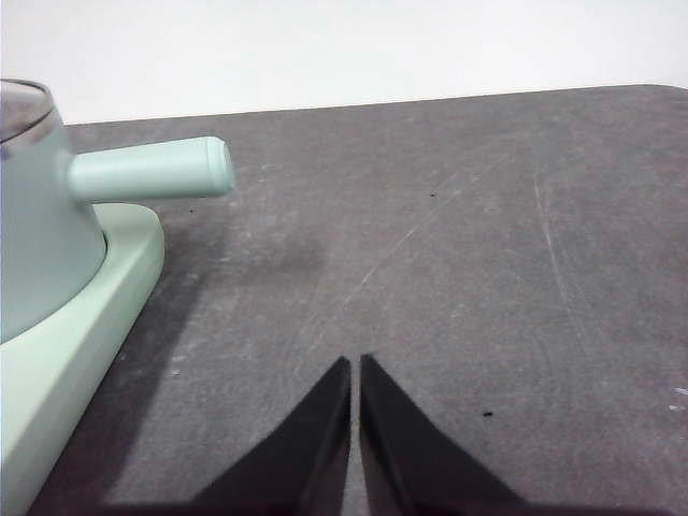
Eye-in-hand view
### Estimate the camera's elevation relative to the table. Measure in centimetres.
21.1

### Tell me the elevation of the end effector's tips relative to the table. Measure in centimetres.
11.8

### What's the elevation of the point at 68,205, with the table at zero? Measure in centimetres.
10.2

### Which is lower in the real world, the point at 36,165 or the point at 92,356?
point at 92,356

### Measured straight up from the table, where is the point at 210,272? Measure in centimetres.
0.0

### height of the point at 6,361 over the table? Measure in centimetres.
5.6

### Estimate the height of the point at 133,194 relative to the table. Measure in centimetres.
10.6

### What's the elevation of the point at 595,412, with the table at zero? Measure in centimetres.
0.0

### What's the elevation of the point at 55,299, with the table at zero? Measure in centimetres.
6.2

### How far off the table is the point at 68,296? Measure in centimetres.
5.9

